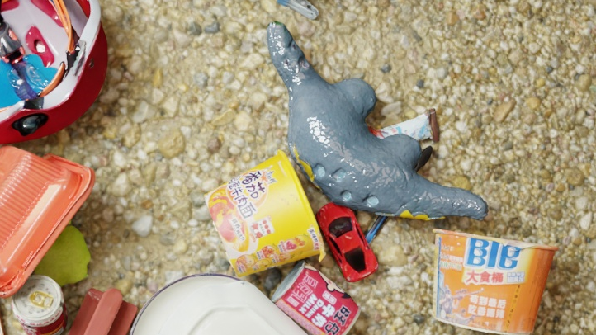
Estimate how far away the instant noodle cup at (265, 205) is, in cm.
90.2
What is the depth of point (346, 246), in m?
0.945
